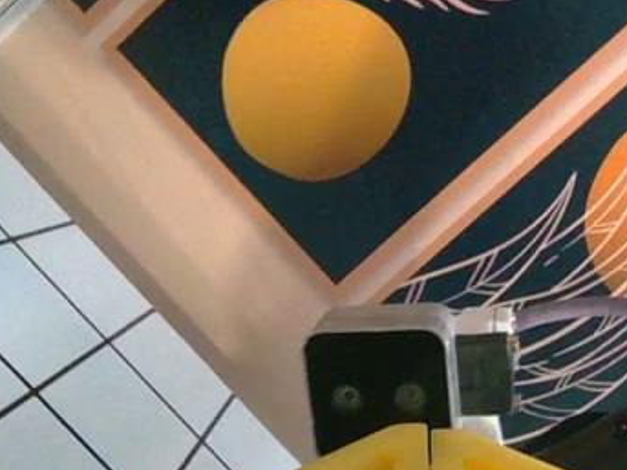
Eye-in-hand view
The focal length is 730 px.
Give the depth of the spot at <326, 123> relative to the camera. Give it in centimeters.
Somewhere near 69cm.
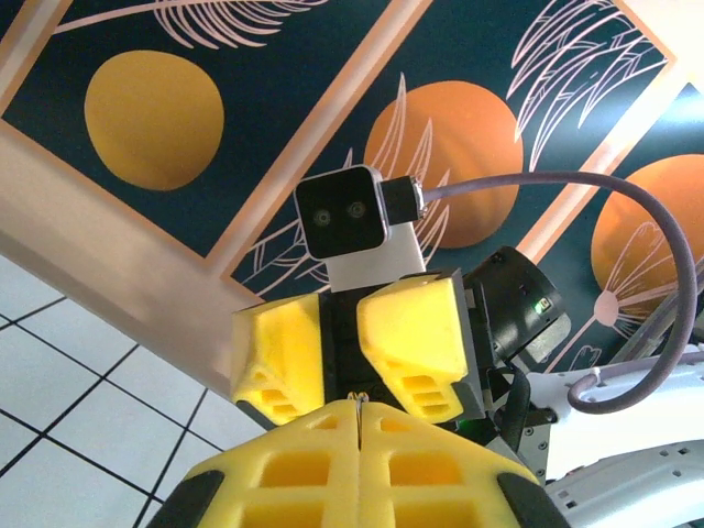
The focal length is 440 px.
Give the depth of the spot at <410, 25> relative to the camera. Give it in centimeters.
Somewhere near 57cm.
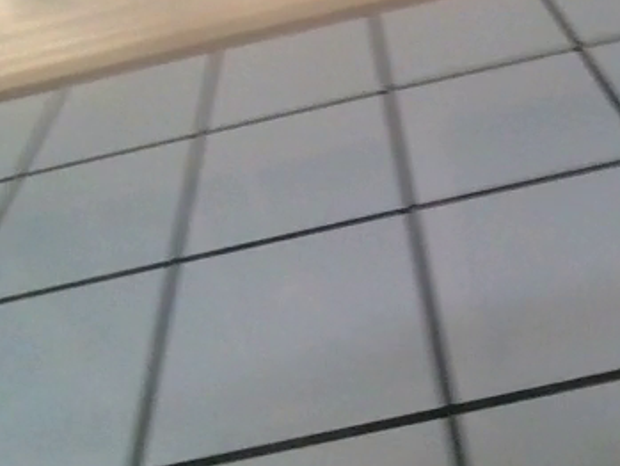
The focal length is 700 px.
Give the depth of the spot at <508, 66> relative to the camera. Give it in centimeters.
Somewhere near 35cm.
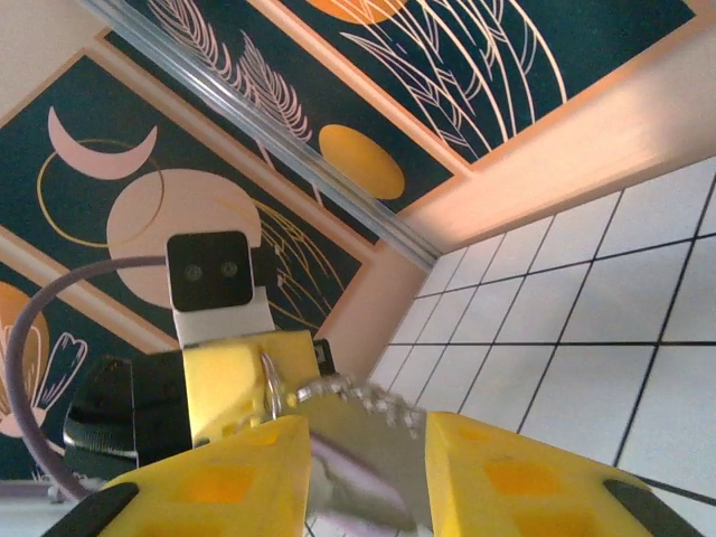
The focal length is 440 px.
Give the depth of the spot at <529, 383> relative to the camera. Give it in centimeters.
Somewhere near 42cm.
